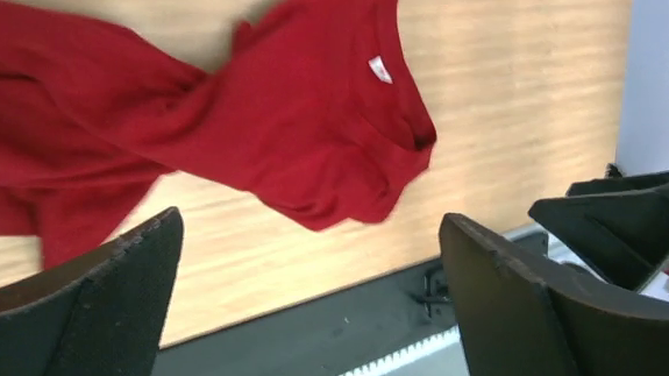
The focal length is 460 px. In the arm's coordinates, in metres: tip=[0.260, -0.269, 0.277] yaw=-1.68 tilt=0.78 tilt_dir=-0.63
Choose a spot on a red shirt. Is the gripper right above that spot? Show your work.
Red shirt: at (72, 113)
Where the gripper would land: (186, 130)
Error right in the picture ~ -0.076 m
Error up in the picture ~ 0.016 m
Picture right, in the arm's axes = (cos(yaw), sin(yaw)) = (cos(-1.68), sin(-1.68)) = (-0.109, -0.994)
Picture up, in the arm's axes = (-sin(yaw), cos(yaw)) = (0.994, -0.109)
Move = error right * picture right + error up * picture up = -0.076 * (-0.109, -0.994) + 0.016 * (0.994, -0.109) = (0.024, 0.074) m
Target = tip + move = (0.260, -0.269) + (0.024, 0.074) = (0.284, -0.195) m
Distance to move = sqrt(0.024**2 + 0.074**2) = 0.078 m
Lined up (within 0.02 m)? 0.078 >= 0.02, so no
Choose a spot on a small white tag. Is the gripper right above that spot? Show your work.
Small white tag: at (377, 64)
Where the gripper would land: (186, 130)
Error right in the picture ~ 0.187 m
Error up in the picture ~ 0.049 m
Picture right, in the arm's axes = (cos(yaw), sin(yaw)) = (cos(-1.68), sin(-1.68)) = (-0.109, -0.994)
Picture up, in the arm's axes = (-sin(yaw), cos(yaw)) = (0.994, -0.109)
Move = error right * picture right + error up * picture up = 0.187 * (-0.109, -0.994) + 0.049 * (0.994, -0.109) = (0.028, -0.191) m
Target = tip + move = (0.260, -0.269) + (0.028, -0.191) = (0.288, -0.460) m
Distance to move = sqrt(0.028**2 + (-0.191)**2) = 0.193 m
Lined up (within 0.02 m)? 0.193 >= 0.02, so no
